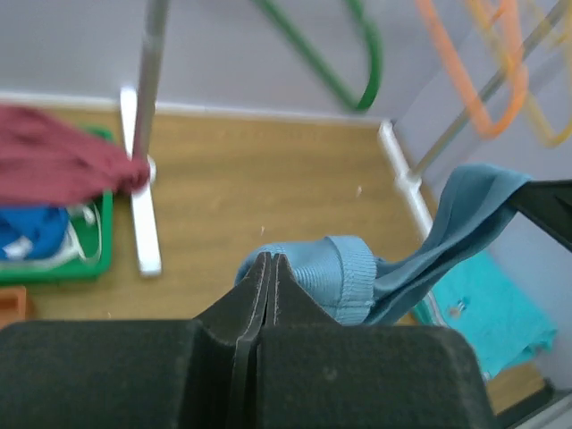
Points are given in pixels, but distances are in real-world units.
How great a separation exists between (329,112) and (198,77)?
342 millimetres

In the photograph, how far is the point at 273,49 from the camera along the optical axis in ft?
2.234

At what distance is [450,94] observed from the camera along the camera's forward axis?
0.850 metres

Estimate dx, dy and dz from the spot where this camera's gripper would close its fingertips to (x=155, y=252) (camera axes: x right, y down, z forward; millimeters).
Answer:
(-188, 30, 361)

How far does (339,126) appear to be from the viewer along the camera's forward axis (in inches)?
34.86

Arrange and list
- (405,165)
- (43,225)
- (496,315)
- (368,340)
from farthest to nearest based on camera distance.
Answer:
(405,165) > (496,315) > (43,225) > (368,340)

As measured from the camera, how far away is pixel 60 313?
44.4 centimetres

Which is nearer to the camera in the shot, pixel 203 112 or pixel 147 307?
pixel 147 307

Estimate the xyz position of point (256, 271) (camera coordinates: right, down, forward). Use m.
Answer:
(-0.011, 0.018, 0.121)

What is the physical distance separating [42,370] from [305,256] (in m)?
0.137

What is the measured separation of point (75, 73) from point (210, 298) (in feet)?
1.486

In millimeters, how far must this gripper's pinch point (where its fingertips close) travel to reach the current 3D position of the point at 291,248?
21

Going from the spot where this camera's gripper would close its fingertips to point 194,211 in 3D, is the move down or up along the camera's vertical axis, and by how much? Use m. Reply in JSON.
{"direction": "up", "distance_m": 0.032}

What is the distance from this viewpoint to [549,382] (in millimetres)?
689

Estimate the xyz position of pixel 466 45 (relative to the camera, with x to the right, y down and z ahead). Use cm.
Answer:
(41.2, -40.1, 79.9)

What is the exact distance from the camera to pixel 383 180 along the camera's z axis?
83.4 cm

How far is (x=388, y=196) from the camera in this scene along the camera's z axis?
0.809m

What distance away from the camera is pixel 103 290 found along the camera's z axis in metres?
0.478

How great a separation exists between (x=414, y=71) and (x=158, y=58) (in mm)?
659

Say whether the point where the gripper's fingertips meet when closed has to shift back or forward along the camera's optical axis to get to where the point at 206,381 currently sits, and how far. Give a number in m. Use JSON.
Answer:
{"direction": "back", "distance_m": 0.102}

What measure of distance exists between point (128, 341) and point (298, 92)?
0.818 metres

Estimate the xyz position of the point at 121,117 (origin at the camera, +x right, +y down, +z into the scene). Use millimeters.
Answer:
(-305, -185, 633)

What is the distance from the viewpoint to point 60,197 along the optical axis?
1.538 feet

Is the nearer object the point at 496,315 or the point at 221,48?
the point at 221,48

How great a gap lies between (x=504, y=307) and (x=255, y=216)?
54.0 centimetres

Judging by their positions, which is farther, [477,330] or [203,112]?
[203,112]

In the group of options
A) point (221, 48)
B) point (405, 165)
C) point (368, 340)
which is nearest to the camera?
point (368, 340)
